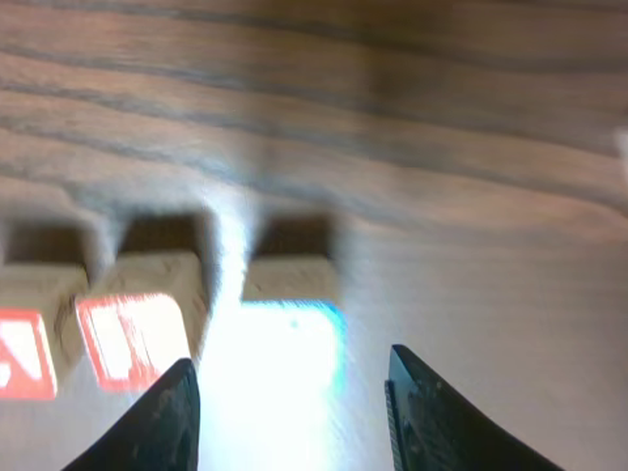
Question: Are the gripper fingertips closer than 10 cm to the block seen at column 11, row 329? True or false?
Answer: True.

